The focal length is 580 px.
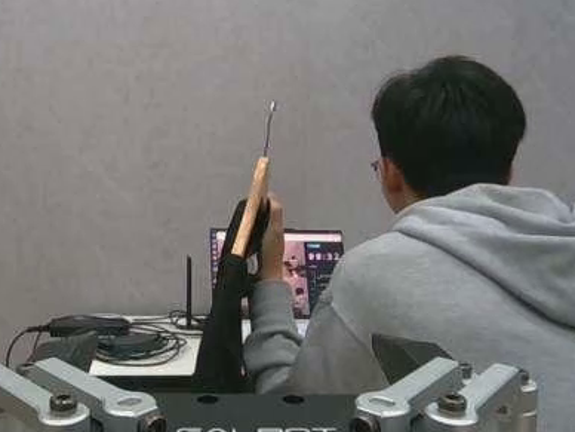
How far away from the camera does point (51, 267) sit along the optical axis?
1493 millimetres

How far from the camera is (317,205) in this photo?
168.4cm

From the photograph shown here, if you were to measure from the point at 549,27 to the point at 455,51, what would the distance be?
239 mm

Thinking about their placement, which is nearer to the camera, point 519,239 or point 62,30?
point 519,239

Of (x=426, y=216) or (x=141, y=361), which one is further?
(x=141, y=361)

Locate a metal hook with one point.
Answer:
[257,199]

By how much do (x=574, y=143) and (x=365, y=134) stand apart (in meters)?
0.520

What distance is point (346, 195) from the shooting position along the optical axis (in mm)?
1706

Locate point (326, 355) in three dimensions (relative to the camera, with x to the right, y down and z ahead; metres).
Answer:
(0.043, 0.157, 0.669)

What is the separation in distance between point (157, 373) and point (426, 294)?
0.626 meters

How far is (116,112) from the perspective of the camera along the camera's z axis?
1.519 m

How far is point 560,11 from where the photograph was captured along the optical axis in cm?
163.5

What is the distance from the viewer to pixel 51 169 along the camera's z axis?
4.857 feet

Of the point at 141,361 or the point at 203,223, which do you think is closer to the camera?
the point at 141,361

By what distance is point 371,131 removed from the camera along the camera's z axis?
1.686 meters

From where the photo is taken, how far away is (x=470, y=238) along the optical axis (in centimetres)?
65.6

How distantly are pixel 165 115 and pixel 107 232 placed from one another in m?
0.356

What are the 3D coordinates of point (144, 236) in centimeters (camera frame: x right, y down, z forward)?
(-39.2, 5.6, 155.6)
